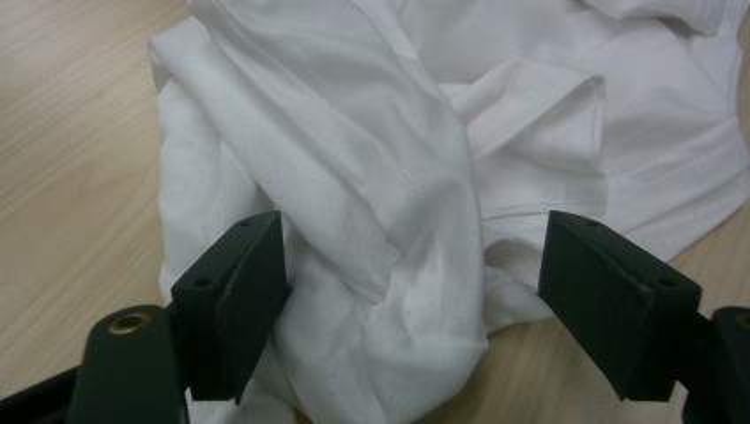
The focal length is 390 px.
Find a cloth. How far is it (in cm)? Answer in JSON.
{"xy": [398, 159], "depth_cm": 9.4}
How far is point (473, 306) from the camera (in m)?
0.083
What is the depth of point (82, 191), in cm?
14.1
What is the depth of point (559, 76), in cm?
10.6
